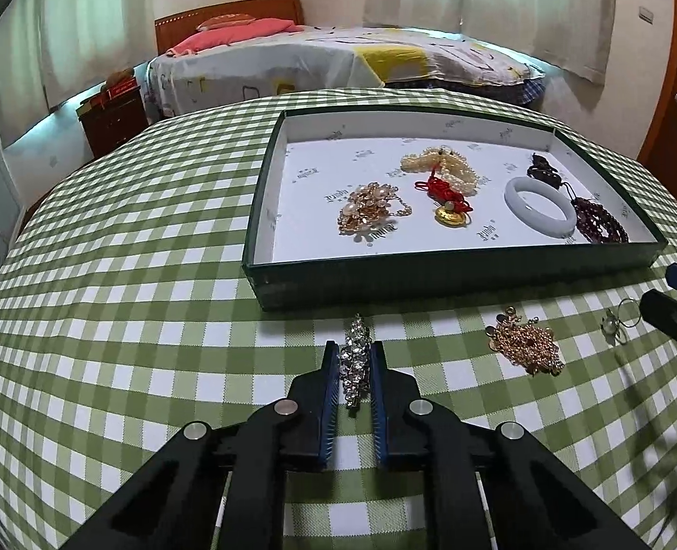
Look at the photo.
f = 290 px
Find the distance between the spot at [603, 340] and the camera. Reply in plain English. From the look of it, the spot at [603, 340] is 4.7 in from the camera.
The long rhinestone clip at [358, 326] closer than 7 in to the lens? yep
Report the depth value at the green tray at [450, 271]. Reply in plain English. The green tray at [450, 271] lies at roughly 5.1 in from the camera.
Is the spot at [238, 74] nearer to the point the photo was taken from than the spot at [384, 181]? nope
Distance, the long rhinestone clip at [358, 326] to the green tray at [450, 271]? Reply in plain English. The distance separating the long rhinestone clip at [358, 326] and the green tray at [450, 271] is roughly 2.0 in.
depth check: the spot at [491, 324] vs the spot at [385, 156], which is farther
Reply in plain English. From the camera's viewpoint, the farther of the spot at [491, 324] and the spot at [385, 156] is the spot at [385, 156].
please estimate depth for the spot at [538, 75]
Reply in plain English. The spot at [538, 75] has a depth from the camera of 40.1 in.
